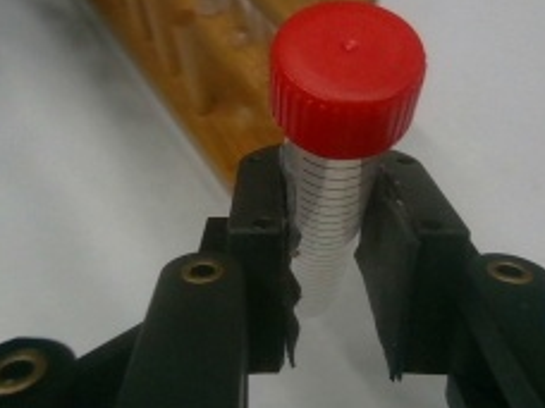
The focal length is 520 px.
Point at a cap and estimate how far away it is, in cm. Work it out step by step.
Position in the image: (347, 48)
Endpoints: (347, 1), (347, 158)
Size in pixels = 158 - 1 = 157 px
True size ≈ 2.0 cm
Depth = focal length * true size / size in pixels = 520 * 2.0 / 157 = 6.6 cm
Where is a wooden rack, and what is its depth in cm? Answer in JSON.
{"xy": [194, 46], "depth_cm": 20.8}
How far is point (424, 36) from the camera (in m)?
0.29
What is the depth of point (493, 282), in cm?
6.9
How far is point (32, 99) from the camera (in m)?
0.27
